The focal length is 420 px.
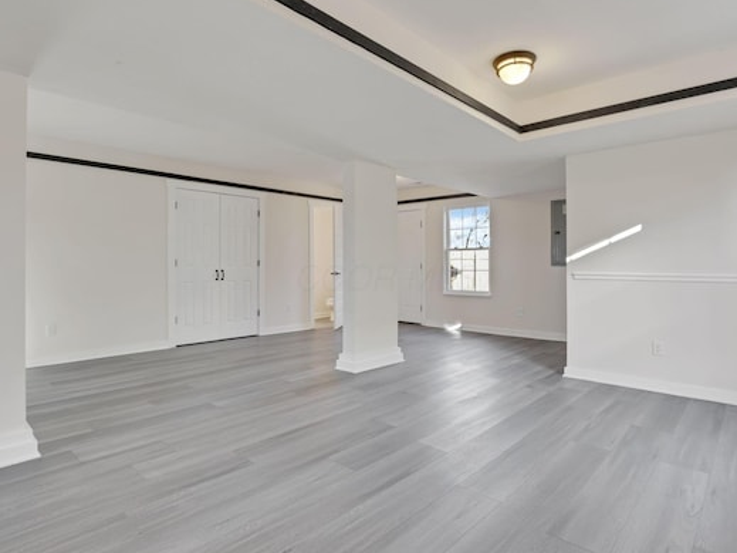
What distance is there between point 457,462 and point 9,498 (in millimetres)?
2242

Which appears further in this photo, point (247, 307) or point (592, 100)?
point (247, 307)

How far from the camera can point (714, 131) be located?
11.0 ft

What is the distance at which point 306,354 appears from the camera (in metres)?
5.31

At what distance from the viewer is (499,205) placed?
22.5 ft

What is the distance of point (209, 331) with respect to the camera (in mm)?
6161

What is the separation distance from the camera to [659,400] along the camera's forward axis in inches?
134

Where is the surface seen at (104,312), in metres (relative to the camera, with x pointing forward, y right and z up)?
(5.17, -3.16, -0.43)

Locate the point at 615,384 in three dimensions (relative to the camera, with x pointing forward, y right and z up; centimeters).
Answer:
(385, 234, -102)

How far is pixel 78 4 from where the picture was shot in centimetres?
192

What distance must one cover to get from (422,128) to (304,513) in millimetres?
2871

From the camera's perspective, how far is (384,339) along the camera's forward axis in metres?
4.79

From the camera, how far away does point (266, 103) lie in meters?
3.00

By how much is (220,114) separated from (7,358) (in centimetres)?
212

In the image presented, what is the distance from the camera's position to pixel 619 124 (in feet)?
10.6

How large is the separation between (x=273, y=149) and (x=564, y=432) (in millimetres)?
4229

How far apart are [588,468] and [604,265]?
234 cm

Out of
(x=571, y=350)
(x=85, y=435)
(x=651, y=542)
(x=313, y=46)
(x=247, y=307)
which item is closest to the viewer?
(x=651, y=542)

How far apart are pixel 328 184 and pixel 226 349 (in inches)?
132

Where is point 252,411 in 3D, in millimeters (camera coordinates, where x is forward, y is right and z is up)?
(3249, -887, -1033)

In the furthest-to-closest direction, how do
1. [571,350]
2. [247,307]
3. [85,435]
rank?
[247,307], [571,350], [85,435]

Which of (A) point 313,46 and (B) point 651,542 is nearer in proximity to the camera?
(B) point 651,542
